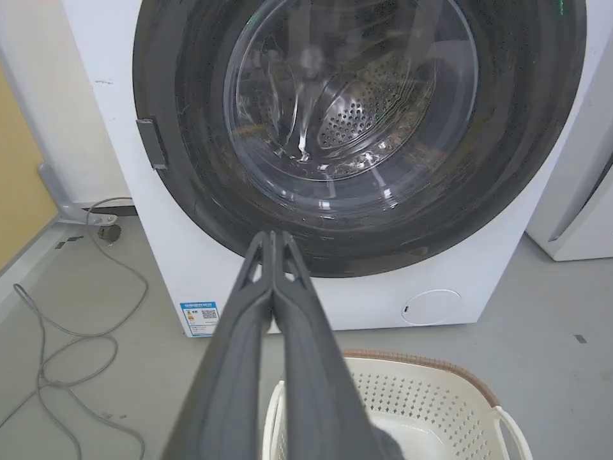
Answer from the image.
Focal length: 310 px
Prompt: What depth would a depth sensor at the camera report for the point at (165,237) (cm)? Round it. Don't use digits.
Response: Forty-eight centimetres

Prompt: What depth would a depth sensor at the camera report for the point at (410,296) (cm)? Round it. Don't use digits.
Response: Sixty centimetres

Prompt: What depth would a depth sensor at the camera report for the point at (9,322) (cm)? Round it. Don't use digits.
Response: Seventy-one centimetres

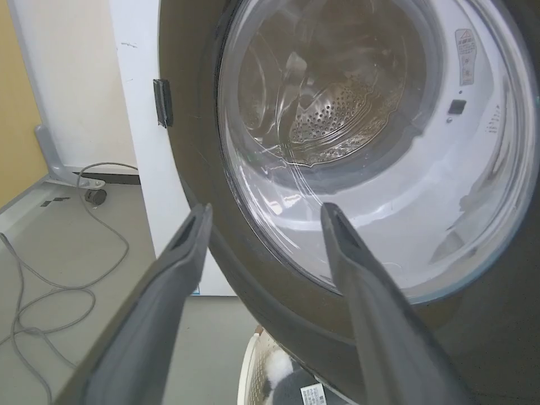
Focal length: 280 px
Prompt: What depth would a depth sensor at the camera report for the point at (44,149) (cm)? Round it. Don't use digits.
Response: Ninety centimetres

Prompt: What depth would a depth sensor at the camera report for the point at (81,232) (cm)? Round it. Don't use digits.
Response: Eighty-three centimetres

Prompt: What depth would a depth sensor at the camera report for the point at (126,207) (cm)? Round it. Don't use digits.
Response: Ninety-four centimetres

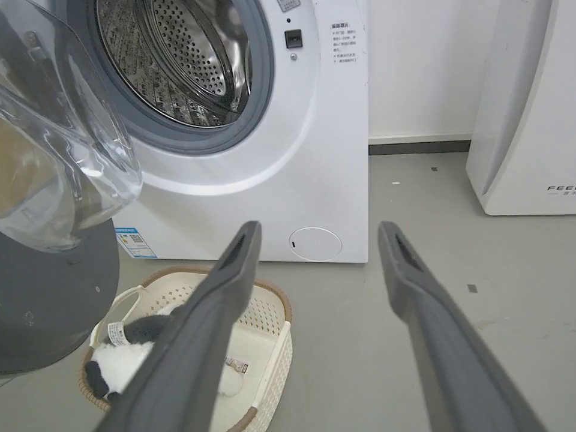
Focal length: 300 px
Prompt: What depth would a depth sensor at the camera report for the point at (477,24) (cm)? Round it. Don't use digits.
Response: Seventy centimetres

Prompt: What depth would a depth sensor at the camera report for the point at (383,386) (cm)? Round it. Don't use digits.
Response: Forty-eight centimetres

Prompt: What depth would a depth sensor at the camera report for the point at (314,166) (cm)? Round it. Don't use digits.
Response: Fifty centimetres

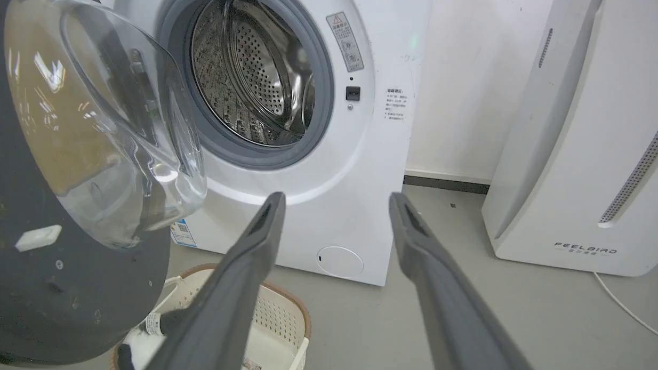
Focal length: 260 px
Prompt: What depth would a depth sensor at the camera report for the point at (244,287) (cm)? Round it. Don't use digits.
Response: Seven centimetres

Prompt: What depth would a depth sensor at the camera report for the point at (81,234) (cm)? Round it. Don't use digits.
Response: Twenty-one centimetres

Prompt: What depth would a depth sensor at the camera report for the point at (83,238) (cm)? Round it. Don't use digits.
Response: Twenty-one centimetres

